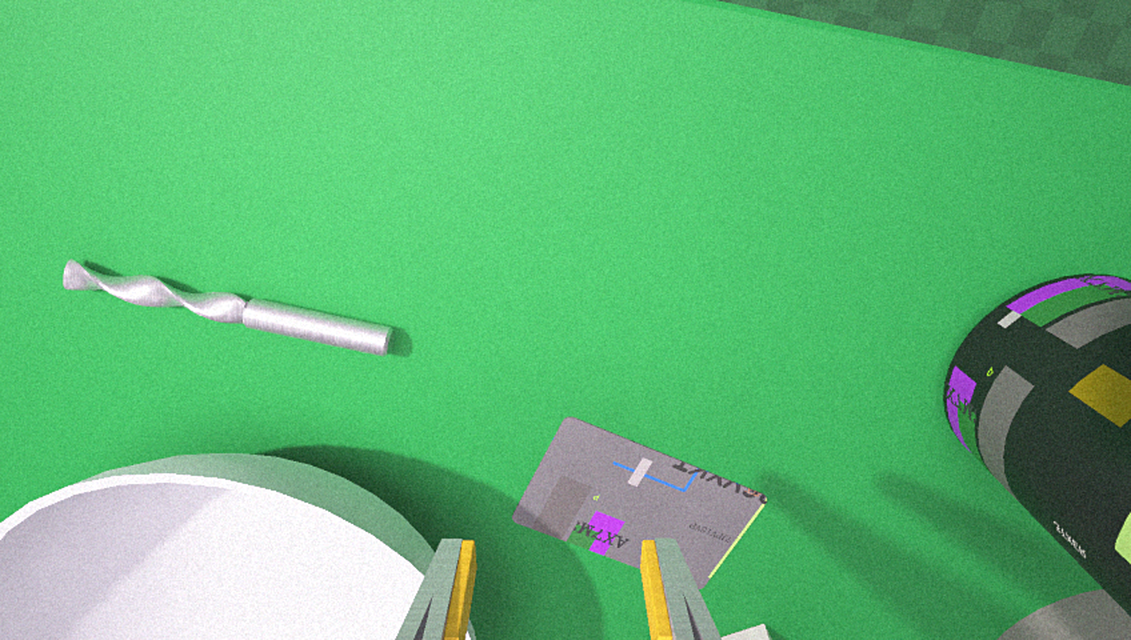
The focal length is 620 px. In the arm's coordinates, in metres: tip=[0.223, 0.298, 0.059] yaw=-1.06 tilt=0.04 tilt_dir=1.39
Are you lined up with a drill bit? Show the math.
Drill bit: at (239, 311)
Where the gripper would land: (569, 321)
Gap right in the image ≈ -0.109 m
Gap up in the image ≈ 0.005 m
Image right, in the arm's axes = (cos(yaw), sin(yaw)) = (cos(-1.06), sin(-1.06)) = (0.489, -0.872)
Image up, in the arm's axes = (-sin(yaw), cos(yaw)) = (0.872, 0.489)
Move = gap right × image right + gap up × image up = -0.109 × (0.489, -0.872) + 0.005 × (0.872, 0.489) = (-0.049, 0.097) m
Target = tip + move = (0.223, 0.298) + (-0.049, 0.097) = (0.174, 0.395) m
Length of the move = √((-0.049)² + 0.097²) = 0.109 m
Lined up (within 0.02 m)? 0.109 ≥ 0.02, so no
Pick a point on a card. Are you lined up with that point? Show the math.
Card: at (634, 500)
Where the gripper would land: (569, 321)
Gap right in the image ≈ 0.025 m
Gap up in the image ≈ -0.075 m
Image right, in the arm's axes = (cos(yaw), sin(yaw)) = (cos(-1.06), sin(-1.06)) = (0.489, -0.872)
Image up, in the arm's axes = (-sin(yaw), cos(yaw)) = (0.872, 0.489)
Move = gap right × image right + gap up × image up = 0.025 × (0.489, -0.872) + (-0.075) × (0.872, 0.489) = (-0.053, -0.058) m
Target = tip + move = (0.223, 0.298) + (-0.053, -0.058) = (0.170, 0.240) m
Length of the move = √((-0.053)² + (-0.058)²) = 0.079 m
Lined up (within 0.02 m)? 0.079 ≥ 0.02, so no
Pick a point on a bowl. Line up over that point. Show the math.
Bowl: at (210, 556)
Where the gripper would land: (569, 321)
Gap right in the image ≈ -0.146 m
Gap up in the image ≈ -0.105 m
Image right, in the arm's axes = (cos(yaw), sin(yaw)) = (cos(-1.06), sin(-1.06)) = (0.489, -0.872)
Image up, in the arm's axes = (-sin(yaw), cos(yaw)) = (0.872, 0.489)
Move = gap right × image right + gap up × image up = -0.146 × (0.489, -0.872) + (-0.105) × (0.872, 0.489) = (-0.163, 0.076) m
Target = tip + move = (0.223, 0.298) + (-0.163, 0.076) = (0.060, 0.374) m
Length of the move = √((-0.163)² + 0.076²) = 0.180 m
Lined up before moving (within 0.02 m)? 0.180 ≥ 0.02, so no
